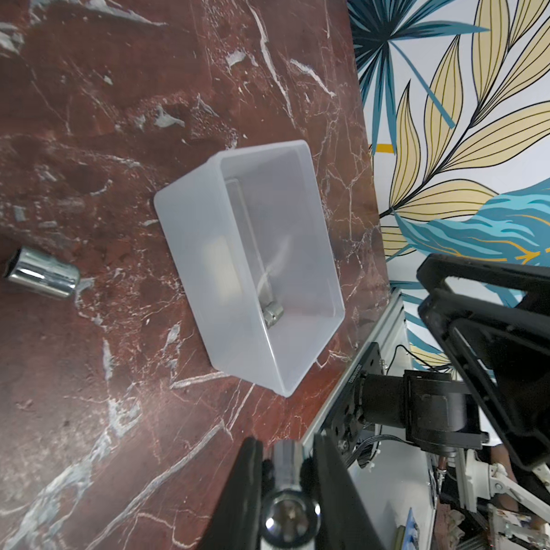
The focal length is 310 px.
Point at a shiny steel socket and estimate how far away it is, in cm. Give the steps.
Location: (35, 270)
Opposite edges: (36, 291), (50, 256)
Size in pixels = sqrt((50 - 36)**2 + (291 - 256)**2) = 38 px
Physical size ~ 1.7 cm
Distance = focal length * physical size / size in pixels = 310 * 1.7 / 38 = 13.9 cm
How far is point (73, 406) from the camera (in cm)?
16.2
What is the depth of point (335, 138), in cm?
46.1
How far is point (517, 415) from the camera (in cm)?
13.7
